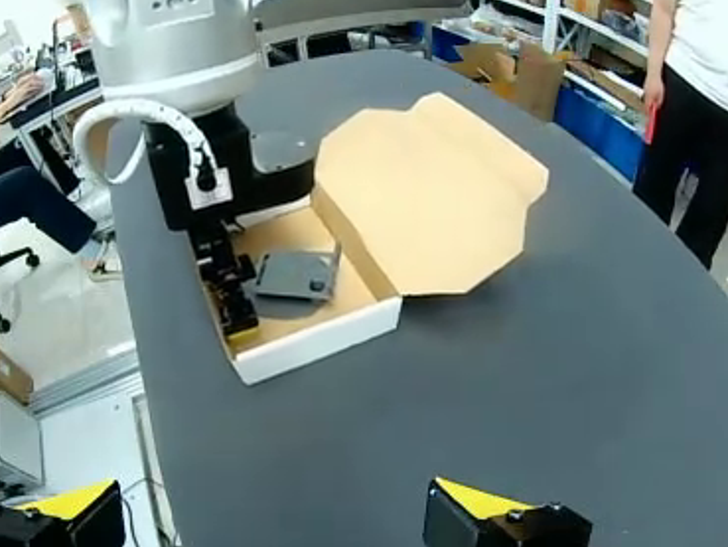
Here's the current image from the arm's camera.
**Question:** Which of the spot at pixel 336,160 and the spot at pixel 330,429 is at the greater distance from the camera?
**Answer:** spot at pixel 336,160

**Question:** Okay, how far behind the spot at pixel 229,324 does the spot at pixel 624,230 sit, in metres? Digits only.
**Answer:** 0.168

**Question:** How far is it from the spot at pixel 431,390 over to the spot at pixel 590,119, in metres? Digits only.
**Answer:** 2.450

